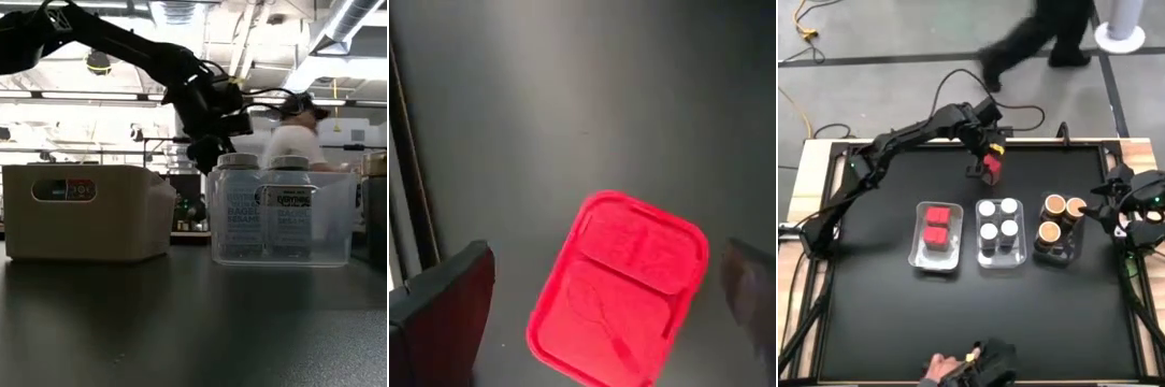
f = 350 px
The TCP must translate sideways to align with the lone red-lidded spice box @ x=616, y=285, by 0.004 metres right.
